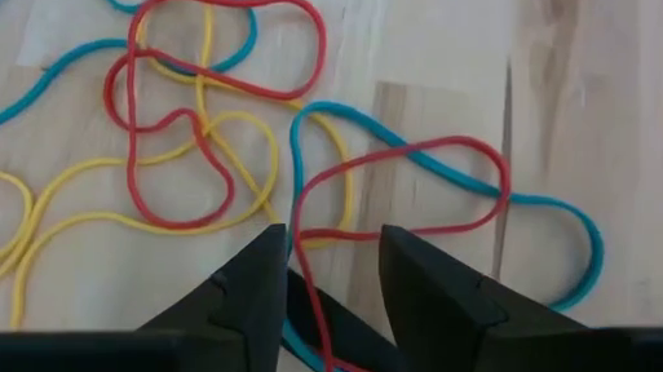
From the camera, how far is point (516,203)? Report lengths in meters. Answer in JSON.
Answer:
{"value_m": 0.139}
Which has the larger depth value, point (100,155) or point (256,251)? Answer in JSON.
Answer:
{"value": "point (100,155)"}
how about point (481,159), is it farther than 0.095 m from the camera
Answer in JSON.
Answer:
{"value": true}
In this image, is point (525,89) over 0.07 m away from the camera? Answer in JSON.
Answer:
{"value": true}
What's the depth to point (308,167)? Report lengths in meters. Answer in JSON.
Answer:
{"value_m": 0.139}
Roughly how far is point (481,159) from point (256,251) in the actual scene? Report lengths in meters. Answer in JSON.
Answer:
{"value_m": 0.088}
